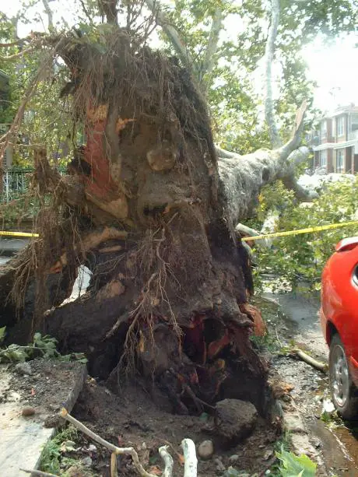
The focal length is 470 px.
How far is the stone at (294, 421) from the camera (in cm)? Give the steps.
Opposite edges: (283, 412), (305, 432)
Real size: about 25.4 cm
Apparent size = sqrt((305 - 283)^2 + (432 - 412)^2) = 30 px
Distance from the camera = focal length * real size / apparent size = 470 * 25.4 / 30 = 397.9 cm
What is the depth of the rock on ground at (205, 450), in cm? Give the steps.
Opposite edges: (205, 440), (205, 459)
Real size: about 14.7 cm
Apparent size = 459 - 440 = 19 px
Distance from the camera = focal length * real size / apparent size = 470 * 14.7 / 19 = 363.6 cm
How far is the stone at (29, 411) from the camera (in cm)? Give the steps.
Opposite edges: (21, 411), (35, 411)
Real size: about 9.1 cm
Apparent size = 35 - 21 = 14 px
Distance from the camera = focal length * real size / apparent size = 470 * 9.1 / 14 = 305.5 cm
